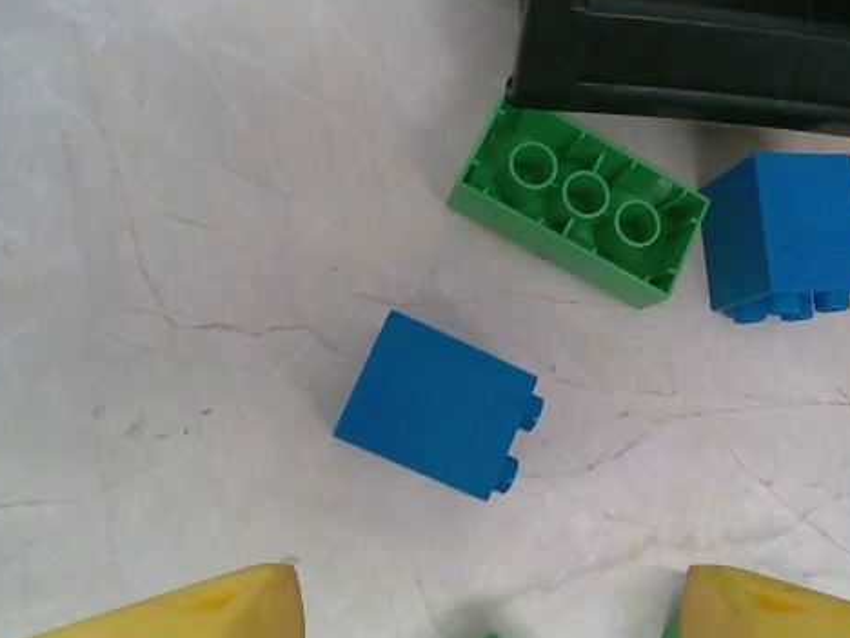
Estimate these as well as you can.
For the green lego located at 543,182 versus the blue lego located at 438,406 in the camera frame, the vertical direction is up.
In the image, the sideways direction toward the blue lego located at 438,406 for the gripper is left.
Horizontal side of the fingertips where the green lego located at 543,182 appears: right
